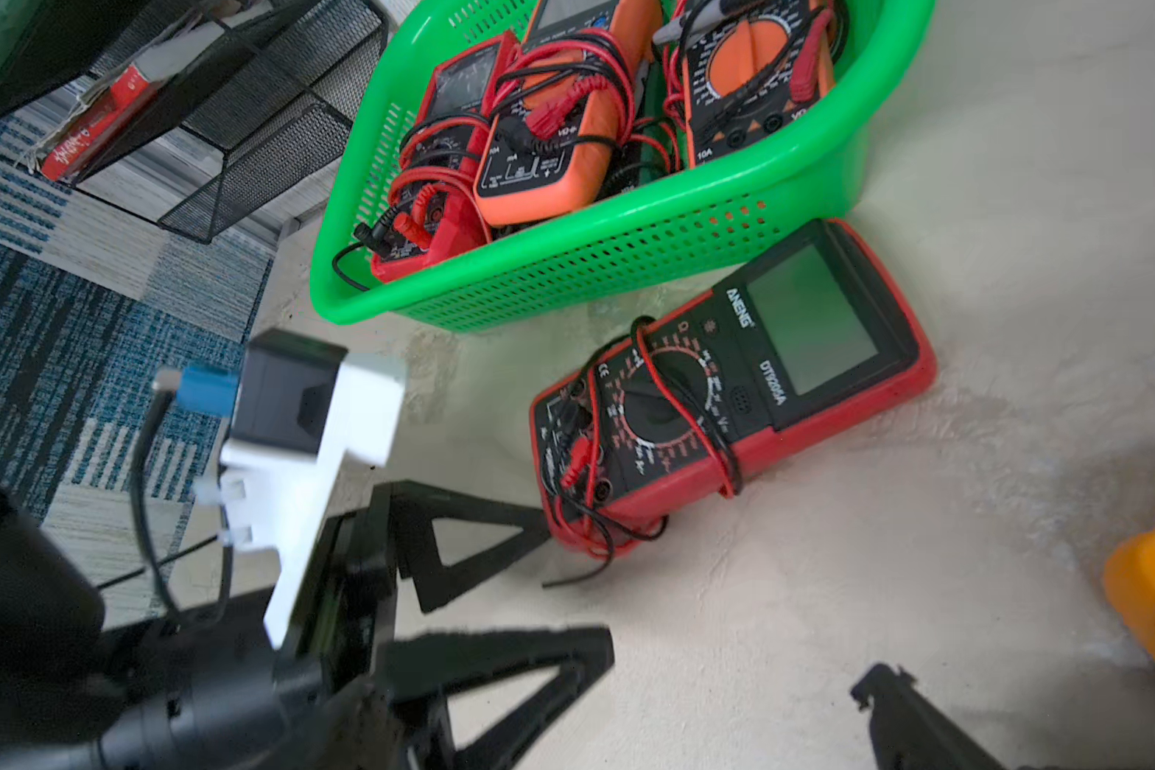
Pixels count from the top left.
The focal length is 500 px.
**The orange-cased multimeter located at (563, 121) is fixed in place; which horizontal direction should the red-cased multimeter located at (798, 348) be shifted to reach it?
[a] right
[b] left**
b

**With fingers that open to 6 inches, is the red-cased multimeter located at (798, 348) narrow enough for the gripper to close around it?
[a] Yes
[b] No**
a

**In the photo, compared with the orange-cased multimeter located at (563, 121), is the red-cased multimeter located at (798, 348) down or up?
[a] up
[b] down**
b

